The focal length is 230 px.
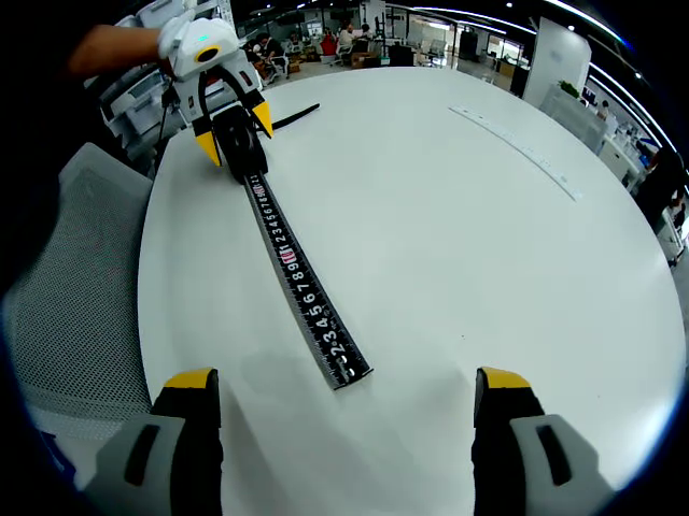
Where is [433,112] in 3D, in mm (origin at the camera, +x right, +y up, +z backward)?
(157, 284, -327)

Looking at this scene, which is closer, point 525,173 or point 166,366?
point 166,366

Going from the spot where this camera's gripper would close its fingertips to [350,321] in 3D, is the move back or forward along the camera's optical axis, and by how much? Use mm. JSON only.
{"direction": "forward", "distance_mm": 26}

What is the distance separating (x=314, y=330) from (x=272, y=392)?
53 mm

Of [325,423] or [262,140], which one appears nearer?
[325,423]

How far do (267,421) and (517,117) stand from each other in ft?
2.421

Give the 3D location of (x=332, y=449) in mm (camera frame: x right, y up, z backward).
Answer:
(-10, -115, -108)

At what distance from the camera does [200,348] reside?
0.470 feet

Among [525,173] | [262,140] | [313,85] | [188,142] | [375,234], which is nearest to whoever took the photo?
[375,234]

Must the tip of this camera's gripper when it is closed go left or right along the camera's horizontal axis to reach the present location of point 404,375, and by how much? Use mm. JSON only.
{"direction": "right", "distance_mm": 32}

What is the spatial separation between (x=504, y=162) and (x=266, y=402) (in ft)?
1.269

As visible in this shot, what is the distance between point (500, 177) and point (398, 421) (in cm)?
28.7

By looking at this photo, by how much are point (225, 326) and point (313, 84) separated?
617 mm

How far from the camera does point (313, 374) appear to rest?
0.134 meters

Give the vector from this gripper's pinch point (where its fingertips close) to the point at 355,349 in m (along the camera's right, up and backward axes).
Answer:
(0.001, 0.012, -0.003)

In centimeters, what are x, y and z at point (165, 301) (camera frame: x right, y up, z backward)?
(-17.6, -3.4, -16.5)

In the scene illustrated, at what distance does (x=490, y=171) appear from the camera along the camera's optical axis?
23.3 centimetres

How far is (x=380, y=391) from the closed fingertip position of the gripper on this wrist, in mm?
24

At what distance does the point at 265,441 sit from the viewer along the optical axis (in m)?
0.110

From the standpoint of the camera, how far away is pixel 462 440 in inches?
4.04

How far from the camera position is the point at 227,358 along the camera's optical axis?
0.459 ft

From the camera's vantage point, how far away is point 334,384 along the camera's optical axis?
0.397ft

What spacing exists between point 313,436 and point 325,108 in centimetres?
46.2

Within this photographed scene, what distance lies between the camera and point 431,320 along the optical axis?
148 millimetres

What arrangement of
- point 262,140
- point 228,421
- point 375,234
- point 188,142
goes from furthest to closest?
point 188,142 → point 262,140 → point 375,234 → point 228,421

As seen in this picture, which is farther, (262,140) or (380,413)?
(262,140)

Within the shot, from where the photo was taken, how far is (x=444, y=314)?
14.9 centimetres
